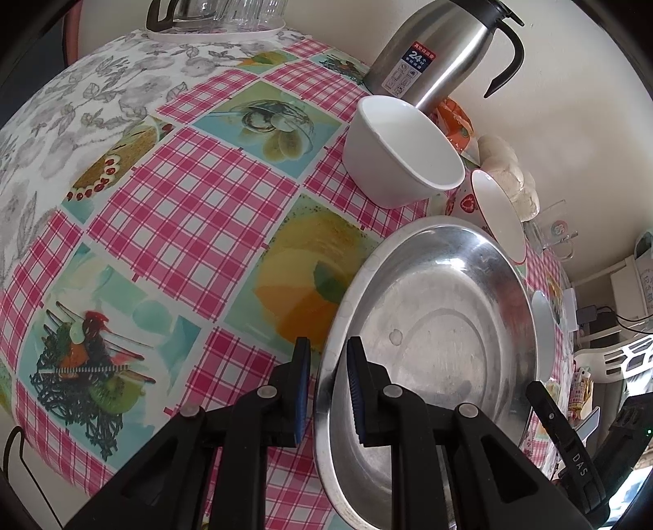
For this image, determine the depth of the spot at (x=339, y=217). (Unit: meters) The spot at (x=339, y=217) sits 0.199 m from the camera.
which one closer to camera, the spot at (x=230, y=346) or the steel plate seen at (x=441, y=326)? When the spot at (x=230, y=346) and the steel plate seen at (x=441, y=326) are compared by distance to the camera, the closer is the spot at (x=230, y=346).
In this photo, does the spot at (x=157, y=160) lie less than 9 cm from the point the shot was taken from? no
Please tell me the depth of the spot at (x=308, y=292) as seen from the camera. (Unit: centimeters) The spot at (x=308, y=292) lies at roughly 17.0 cm from the camera.
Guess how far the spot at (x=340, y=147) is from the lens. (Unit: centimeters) The spot at (x=340, y=147) has a depth from the camera of 22.7 cm.
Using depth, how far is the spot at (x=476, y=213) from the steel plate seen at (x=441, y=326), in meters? Between the spot at (x=476, y=213) and the steel plate seen at (x=441, y=326), the distance is 0.113 m.
